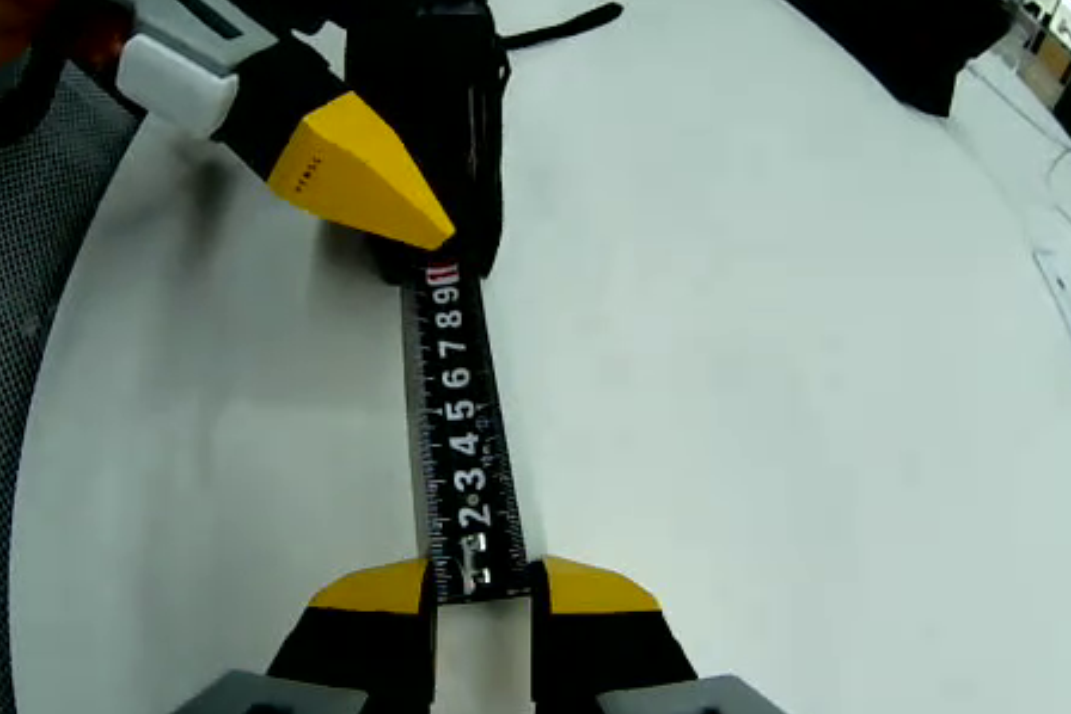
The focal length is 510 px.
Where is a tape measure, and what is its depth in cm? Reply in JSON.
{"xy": [467, 502], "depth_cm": 11.4}
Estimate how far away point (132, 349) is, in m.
0.16
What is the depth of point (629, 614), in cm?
7.6
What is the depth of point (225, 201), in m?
0.20
